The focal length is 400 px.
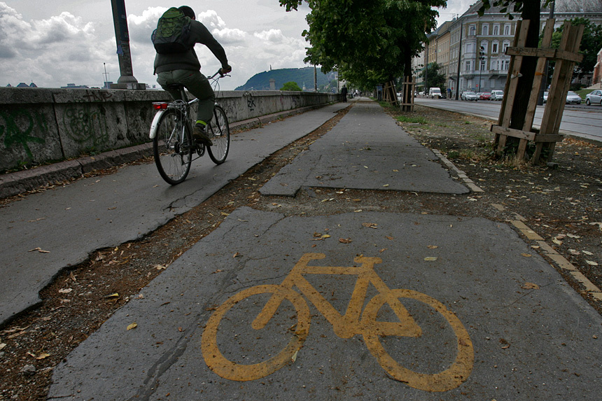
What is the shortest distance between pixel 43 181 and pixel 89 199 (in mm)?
1049

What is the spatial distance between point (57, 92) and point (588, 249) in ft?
22.7

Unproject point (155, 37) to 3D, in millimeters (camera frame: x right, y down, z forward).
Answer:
(-1840, -2067, 5129)

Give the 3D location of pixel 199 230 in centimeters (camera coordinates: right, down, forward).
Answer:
(-99, 29, 386)

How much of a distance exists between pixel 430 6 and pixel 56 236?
2409 cm

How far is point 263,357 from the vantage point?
1977 mm

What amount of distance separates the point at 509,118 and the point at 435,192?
329 cm

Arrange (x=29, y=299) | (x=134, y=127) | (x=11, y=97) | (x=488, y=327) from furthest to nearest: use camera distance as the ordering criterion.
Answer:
(x=134, y=127), (x=11, y=97), (x=29, y=299), (x=488, y=327)

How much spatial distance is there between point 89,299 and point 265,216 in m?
1.91

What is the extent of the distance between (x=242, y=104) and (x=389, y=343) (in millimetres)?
13391

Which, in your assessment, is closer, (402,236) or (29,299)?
(29,299)

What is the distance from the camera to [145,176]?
6.09 meters

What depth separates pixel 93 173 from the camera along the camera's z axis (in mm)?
6210

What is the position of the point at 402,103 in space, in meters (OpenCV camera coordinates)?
(6.15, -5.81, 23.85)

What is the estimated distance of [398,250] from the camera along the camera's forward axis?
3259 mm

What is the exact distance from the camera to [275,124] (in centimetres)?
1539

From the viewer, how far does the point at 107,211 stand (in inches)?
173

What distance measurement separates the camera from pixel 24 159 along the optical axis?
554 cm

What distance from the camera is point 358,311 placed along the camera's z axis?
7.78ft

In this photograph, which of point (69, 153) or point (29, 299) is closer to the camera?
point (29, 299)

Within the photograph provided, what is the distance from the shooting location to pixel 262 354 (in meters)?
2.00

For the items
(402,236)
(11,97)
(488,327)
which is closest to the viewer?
(488,327)
